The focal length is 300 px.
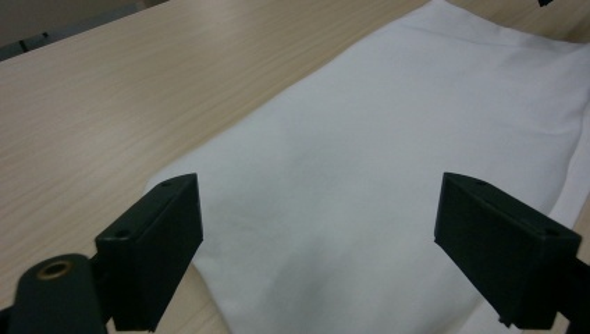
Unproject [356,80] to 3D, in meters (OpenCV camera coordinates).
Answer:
(0.051, -0.070, 0.243)

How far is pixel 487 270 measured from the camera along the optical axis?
0.076 metres

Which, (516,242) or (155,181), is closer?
(516,242)

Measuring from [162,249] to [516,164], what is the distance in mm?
204

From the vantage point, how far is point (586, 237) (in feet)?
0.496

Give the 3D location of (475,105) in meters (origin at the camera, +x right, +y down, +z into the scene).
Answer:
(0.136, -0.046, 0.224)

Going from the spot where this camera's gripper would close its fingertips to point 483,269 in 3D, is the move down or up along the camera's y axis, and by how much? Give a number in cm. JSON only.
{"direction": "down", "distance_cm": 2.0}

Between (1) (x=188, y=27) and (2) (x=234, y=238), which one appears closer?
(2) (x=234, y=238)

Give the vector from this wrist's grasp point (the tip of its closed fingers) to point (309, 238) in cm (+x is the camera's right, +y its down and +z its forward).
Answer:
(-0.2, 3.2, 4.9)

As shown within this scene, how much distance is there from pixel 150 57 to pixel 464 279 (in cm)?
32.3

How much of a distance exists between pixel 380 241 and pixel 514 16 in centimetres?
31.5

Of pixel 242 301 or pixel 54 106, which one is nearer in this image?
pixel 242 301

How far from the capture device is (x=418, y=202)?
170mm

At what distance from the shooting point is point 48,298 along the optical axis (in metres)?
0.052

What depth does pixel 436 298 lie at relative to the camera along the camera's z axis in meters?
0.137

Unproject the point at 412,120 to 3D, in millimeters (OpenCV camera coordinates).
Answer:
(85, -33, 213)

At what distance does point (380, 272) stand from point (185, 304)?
0.096m

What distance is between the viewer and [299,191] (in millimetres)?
181

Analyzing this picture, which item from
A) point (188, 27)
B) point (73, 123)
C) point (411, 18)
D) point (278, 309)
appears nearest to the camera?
point (278, 309)

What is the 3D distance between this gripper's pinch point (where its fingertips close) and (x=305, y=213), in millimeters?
62

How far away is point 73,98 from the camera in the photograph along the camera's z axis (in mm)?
266

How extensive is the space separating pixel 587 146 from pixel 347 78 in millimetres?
164

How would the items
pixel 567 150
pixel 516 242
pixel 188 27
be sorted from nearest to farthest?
pixel 516 242, pixel 567 150, pixel 188 27

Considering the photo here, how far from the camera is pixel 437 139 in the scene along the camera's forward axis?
0.202 metres

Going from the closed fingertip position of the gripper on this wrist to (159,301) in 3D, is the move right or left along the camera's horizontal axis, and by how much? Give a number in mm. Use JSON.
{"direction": "left", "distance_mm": 43}

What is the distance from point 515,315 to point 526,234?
0.020 meters

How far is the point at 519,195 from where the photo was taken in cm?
16.9
